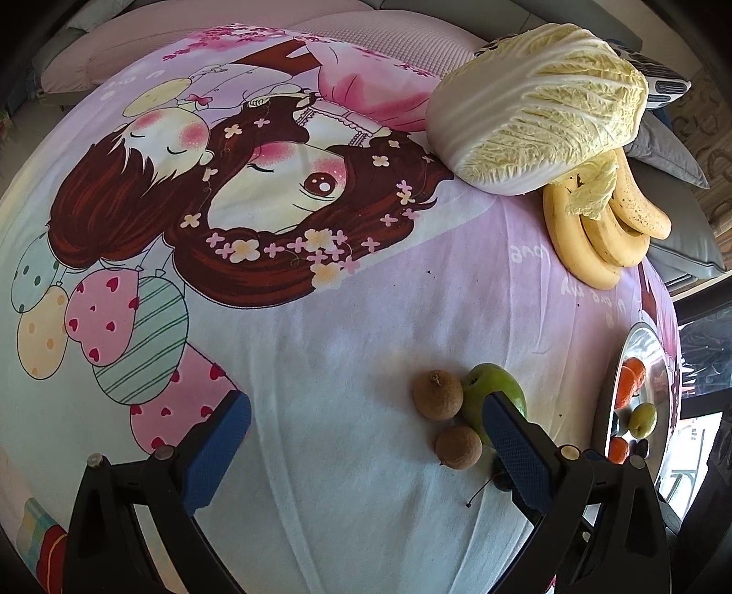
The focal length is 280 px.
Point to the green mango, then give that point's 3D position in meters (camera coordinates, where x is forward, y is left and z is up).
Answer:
[492, 379], at (0.129, -0.064, -0.033)

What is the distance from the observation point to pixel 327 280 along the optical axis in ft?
0.48

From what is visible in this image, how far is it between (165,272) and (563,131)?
0.779 ft

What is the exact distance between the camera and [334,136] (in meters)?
0.17

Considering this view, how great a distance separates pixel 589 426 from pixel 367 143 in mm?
293

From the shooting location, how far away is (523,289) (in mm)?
179

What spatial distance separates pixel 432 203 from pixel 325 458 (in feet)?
0.56

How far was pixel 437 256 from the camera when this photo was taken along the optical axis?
6.61 inches

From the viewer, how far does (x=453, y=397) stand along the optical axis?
0.13 meters

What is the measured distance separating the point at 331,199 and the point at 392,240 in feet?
0.15

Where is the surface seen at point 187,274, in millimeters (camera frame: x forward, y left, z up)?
(128, 95, 21)

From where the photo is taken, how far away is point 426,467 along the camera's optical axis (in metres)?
0.13

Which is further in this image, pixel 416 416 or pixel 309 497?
pixel 416 416

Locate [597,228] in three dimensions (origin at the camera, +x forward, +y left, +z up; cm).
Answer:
(16.6, -19.4, 7.2)

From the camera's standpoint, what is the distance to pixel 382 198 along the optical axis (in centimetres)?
17.0

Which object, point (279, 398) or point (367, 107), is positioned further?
point (367, 107)

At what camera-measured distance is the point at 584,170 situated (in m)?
0.12

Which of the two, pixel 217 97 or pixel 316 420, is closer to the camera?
pixel 316 420
